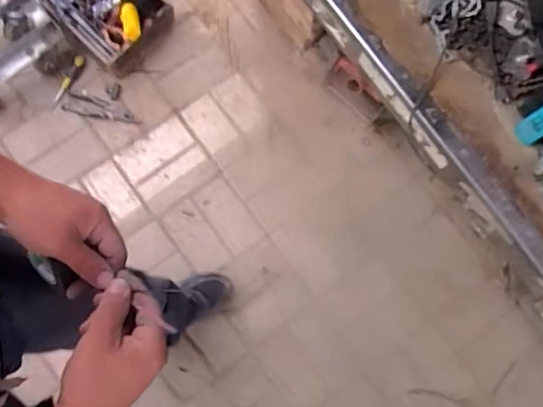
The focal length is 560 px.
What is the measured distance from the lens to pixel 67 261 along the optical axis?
0.471m

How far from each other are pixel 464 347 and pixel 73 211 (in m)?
1.125

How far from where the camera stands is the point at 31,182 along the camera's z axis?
454mm

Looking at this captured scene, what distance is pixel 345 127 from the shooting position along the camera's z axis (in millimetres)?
1429

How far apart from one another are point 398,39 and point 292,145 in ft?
1.259

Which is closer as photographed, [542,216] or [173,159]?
[542,216]

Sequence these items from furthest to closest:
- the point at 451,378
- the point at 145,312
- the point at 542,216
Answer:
1. the point at 451,378
2. the point at 542,216
3. the point at 145,312

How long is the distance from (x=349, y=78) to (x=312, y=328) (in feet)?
1.964

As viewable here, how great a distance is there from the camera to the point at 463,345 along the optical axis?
133.8 centimetres

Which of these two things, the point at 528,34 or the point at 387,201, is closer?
the point at 528,34

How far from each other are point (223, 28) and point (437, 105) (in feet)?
2.129

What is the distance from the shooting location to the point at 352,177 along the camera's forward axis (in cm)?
141.8

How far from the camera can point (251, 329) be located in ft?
4.415

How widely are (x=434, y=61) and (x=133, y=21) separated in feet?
2.420

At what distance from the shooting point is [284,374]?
4.345ft

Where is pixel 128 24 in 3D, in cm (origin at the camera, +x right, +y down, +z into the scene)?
(-35.6, -44.5, 139.3)

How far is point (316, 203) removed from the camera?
1.403 metres

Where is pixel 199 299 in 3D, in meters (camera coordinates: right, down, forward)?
(-0.166, 0.220, 1.290)

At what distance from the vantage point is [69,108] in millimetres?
1407

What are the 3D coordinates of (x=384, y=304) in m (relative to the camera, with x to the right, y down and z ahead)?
(0.269, 0.241, 1.342)

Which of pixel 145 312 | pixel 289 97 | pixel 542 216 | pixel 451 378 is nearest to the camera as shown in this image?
pixel 145 312

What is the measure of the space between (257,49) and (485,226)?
772mm

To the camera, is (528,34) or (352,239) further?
(352,239)
